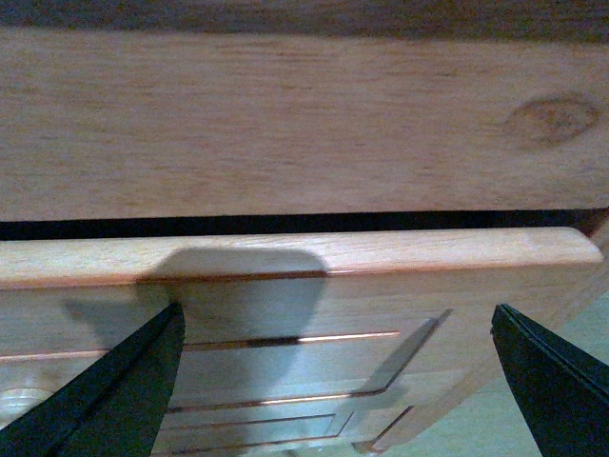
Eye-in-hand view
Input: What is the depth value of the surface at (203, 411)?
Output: The camera is 16.7 cm from the surface at (203, 411).
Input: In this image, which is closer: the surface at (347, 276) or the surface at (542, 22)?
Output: It's the surface at (542, 22).
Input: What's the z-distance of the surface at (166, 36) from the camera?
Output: 6.0 cm from the camera.
